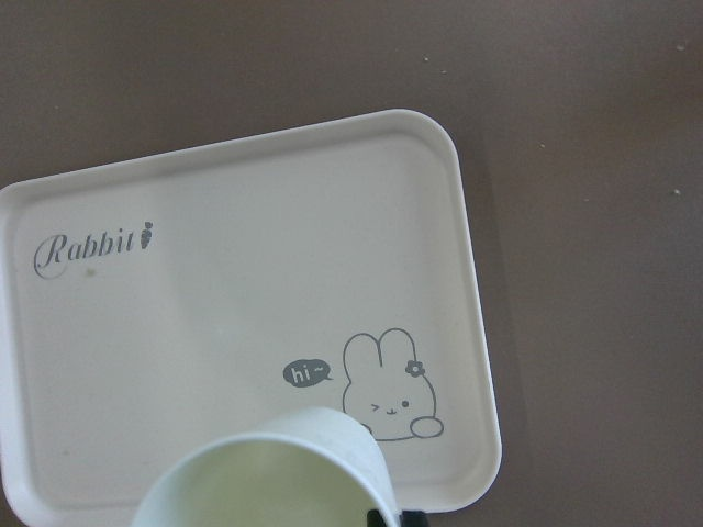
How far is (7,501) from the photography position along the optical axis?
33.3cm

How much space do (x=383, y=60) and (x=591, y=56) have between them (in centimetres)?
11.5

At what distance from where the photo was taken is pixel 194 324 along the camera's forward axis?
1.024 feet

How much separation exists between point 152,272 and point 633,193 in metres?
0.283

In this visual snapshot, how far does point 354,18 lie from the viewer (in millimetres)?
302

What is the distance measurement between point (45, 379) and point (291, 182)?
0.206m

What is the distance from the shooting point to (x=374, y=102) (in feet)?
0.979

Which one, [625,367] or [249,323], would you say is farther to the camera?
[249,323]

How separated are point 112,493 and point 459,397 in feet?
0.737

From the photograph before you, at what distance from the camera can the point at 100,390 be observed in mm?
322

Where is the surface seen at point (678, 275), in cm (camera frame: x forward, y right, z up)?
(26.8, 17.2, -0.7)

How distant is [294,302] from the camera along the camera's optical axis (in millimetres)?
302

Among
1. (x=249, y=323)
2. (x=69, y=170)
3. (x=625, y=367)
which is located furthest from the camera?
(x=69, y=170)

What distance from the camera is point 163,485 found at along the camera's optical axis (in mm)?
180

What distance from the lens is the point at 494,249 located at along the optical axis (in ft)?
0.933

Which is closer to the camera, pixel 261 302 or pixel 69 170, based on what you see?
pixel 261 302

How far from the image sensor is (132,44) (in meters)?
0.326

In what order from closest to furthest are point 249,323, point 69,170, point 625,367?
point 625,367
point 249,323
point 69,170

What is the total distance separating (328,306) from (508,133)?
5.58 inches

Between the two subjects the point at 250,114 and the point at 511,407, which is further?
the point at 250,114

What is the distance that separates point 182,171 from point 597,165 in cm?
24.2

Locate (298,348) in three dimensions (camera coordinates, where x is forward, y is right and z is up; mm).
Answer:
(301, -32, -51)

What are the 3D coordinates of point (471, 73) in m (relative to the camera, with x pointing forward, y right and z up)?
(0.289, 0.068, 0.108)
